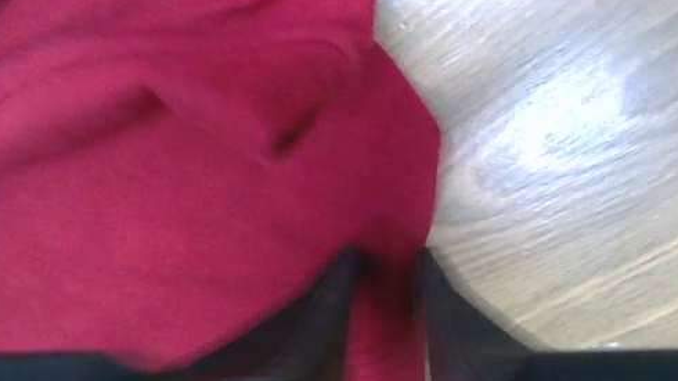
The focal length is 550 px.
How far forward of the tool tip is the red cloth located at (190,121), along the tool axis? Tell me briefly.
Around 2.2 centimeters to go.
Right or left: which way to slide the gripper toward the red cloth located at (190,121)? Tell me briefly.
Confirmed: left.
